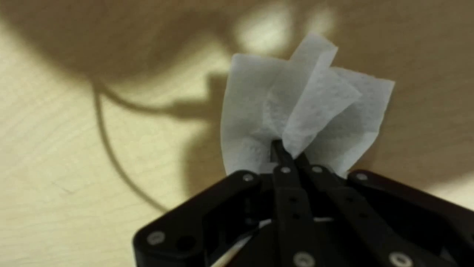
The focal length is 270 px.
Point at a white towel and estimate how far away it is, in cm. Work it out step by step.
Pixel: (252, 107)
Opposite edges: (223, 102), (387, 105)
Apparent size = √((387 - 223)² + (105 - 102)²) = 164 px
Physical size ≈ 9.4 cm
Depth = focal length × physical size / apparent size = 270 × 9.4 / 164 = 15.5 cm
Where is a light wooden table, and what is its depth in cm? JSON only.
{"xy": [122, 148], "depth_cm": 20.1}
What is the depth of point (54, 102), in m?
0.198
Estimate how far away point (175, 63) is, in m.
0.169
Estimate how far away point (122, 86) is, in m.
0.182
